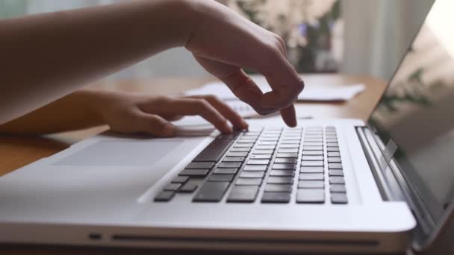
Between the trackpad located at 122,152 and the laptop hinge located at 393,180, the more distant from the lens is the trackpad.
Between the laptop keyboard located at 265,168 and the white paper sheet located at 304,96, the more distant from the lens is the white paper sheet.
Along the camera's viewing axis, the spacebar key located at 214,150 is 21 in out.
